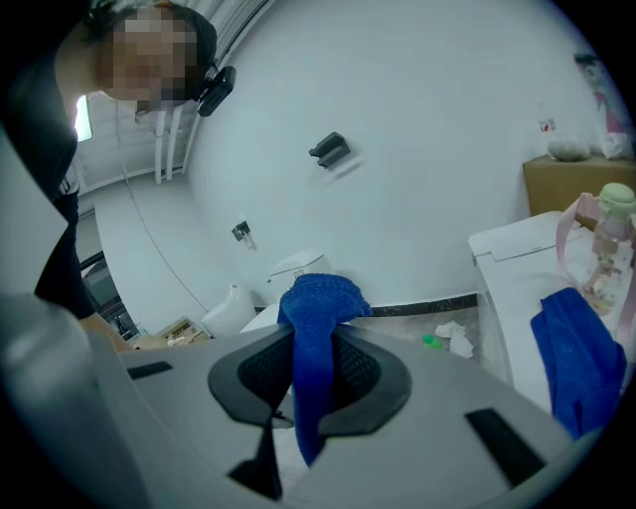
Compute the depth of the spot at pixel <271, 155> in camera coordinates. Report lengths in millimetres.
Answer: 907 mm
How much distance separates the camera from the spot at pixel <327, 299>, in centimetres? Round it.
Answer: 10 cm
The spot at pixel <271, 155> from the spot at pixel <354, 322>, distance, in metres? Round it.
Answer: 1.32 m
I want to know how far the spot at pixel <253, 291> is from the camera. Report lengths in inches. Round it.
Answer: 74 in
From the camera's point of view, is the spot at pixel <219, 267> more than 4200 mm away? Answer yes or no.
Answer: no
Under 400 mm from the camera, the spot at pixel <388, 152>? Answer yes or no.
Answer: no
